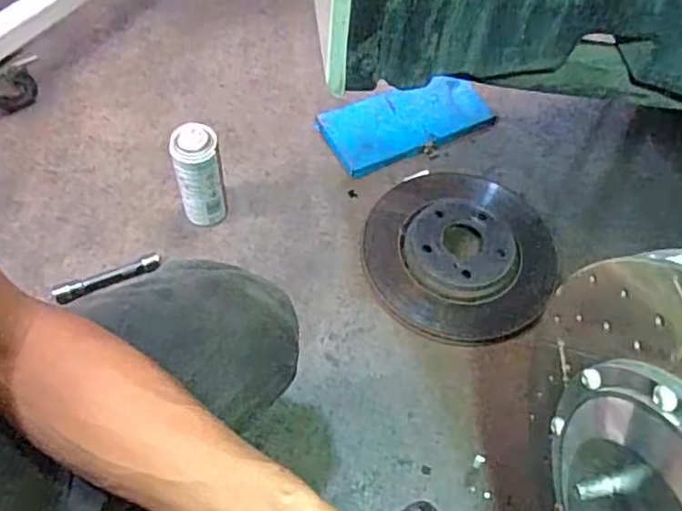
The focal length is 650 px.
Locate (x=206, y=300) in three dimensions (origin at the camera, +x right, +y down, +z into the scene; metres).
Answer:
(-0.100, 0.034, 0.487)

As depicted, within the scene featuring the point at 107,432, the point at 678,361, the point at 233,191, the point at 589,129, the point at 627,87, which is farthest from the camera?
the point at 589,129

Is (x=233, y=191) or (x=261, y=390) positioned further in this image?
(x=233, y=191)

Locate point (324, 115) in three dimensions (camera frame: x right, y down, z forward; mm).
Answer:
(-28, -238, 1102)

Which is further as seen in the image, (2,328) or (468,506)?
(468,506)

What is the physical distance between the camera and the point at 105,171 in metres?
1.03

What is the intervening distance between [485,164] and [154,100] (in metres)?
0.57

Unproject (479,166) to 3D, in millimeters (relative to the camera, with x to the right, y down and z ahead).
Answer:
(236, -151, 1101)

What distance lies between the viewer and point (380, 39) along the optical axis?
51.9cm

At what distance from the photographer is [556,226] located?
3.414 feet

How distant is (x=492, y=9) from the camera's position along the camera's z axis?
0.54m

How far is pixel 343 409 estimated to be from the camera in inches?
33.71

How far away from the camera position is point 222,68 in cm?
116.7

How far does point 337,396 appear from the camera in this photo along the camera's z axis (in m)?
0.86

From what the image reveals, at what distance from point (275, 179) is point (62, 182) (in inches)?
13.14

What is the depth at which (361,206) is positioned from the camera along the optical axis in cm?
101.3

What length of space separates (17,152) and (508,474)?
0.89 metres

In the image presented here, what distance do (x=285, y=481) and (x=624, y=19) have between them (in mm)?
480

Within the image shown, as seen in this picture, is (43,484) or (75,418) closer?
(75,418)

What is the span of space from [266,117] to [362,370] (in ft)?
1.56

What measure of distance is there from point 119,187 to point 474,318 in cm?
57.8

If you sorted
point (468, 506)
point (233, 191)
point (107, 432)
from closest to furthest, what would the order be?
point (107, 432) < point (468, 506) < point (233, 191)

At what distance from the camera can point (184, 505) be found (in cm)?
39.1
